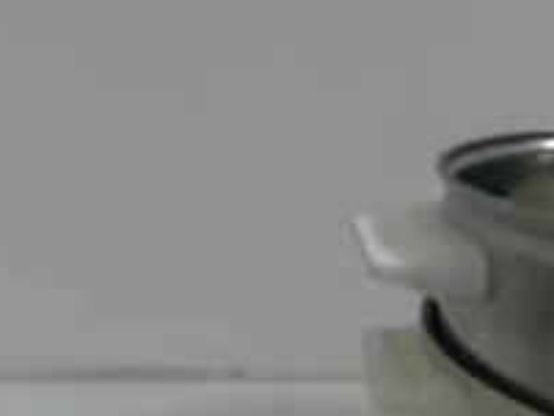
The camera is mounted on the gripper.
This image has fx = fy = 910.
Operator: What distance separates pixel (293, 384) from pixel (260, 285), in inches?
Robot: 3.2 inches
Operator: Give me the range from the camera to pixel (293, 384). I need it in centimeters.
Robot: 70.0 centimeters
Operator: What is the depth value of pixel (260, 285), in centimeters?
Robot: 69.8 centimeters
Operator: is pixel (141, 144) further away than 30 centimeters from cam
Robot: yes
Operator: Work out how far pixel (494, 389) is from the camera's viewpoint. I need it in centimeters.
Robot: 34.2 centimeters
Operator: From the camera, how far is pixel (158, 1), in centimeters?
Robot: 65.0 centimeters
